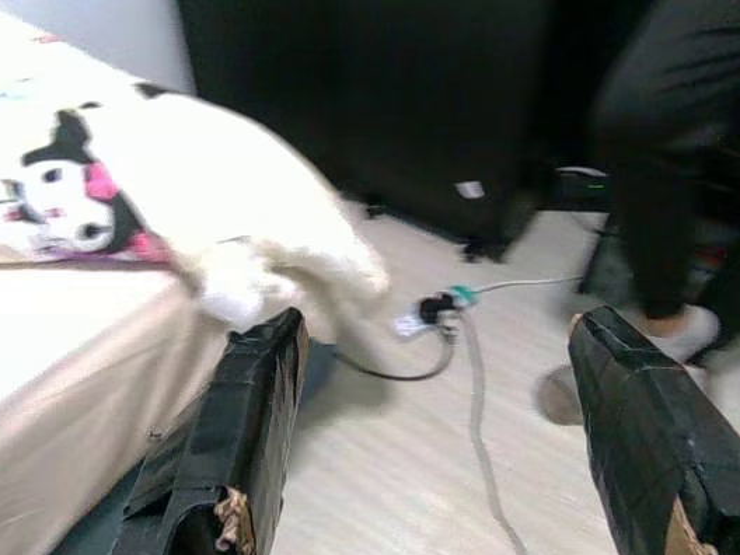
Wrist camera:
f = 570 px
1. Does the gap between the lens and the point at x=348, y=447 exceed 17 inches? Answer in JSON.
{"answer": true}
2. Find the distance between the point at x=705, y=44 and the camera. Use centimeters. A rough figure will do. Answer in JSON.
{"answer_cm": 61}
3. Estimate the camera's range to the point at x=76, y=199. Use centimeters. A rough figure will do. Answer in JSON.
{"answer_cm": 57}
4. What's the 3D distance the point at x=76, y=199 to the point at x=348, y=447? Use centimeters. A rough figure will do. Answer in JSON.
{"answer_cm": 58}
